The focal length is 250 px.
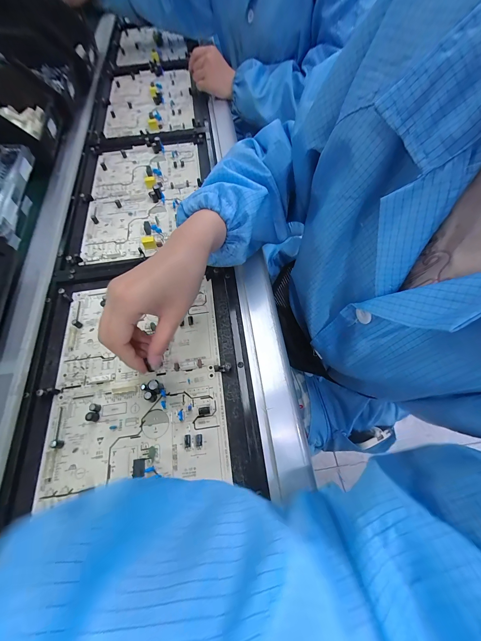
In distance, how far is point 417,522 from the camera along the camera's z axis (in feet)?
0.447

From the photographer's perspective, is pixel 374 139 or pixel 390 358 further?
pixel 390 358

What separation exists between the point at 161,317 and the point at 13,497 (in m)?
0.238

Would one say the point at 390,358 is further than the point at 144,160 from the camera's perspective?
No

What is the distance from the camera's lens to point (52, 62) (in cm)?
54.1

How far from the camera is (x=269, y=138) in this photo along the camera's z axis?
0.306m

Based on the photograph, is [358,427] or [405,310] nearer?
[405,310]

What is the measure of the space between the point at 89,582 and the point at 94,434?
8.25 inches

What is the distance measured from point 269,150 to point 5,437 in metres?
0.444

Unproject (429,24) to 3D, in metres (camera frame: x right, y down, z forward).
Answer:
(0.119, -0.187, 0.159)

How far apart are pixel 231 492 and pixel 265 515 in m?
0.025

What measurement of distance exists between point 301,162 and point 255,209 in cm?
7.2

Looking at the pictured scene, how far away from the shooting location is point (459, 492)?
5.91 inches

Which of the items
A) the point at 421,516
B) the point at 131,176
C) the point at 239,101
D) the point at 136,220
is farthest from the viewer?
the point at 239,101

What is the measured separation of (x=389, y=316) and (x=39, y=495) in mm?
375

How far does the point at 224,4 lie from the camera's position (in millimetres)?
593

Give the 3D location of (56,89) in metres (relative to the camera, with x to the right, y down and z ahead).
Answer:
(-0.354, -0.445, 0.485)

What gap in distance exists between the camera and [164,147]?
19.91 inches

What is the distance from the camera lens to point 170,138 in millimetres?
523

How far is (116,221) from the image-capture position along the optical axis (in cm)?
42.4

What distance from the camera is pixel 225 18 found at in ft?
2.022

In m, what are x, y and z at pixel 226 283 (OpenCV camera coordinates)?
(-0.019, -0.052, 0.353)

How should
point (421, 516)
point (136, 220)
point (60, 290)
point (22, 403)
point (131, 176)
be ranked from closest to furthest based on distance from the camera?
point (421, 516), point (22, 403), point (60, 290), point (136, 220), point (131, 176)
